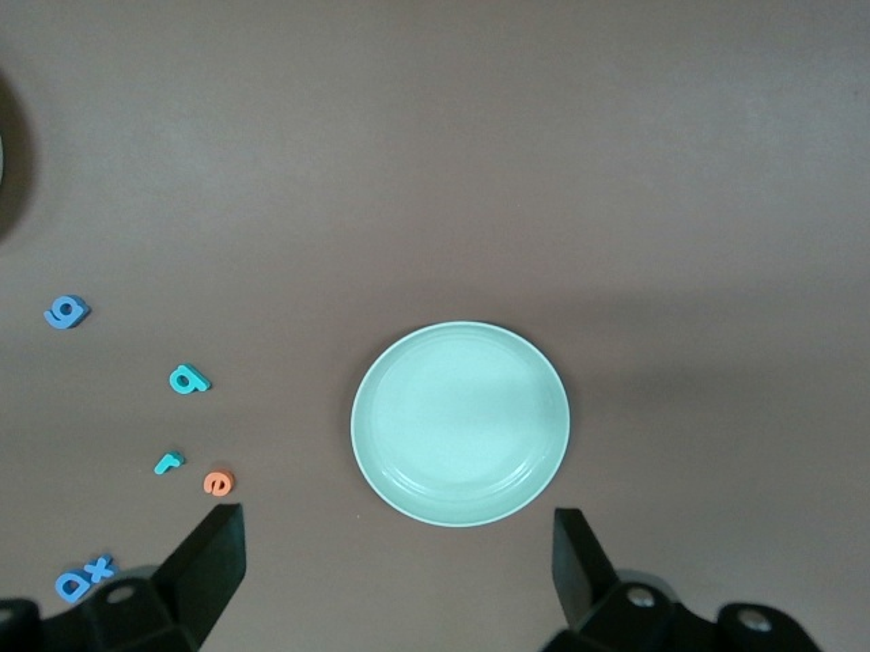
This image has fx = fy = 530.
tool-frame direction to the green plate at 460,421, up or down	Down.
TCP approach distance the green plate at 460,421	32.7 centimetres.
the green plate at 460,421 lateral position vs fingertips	3.4 centimetres right.
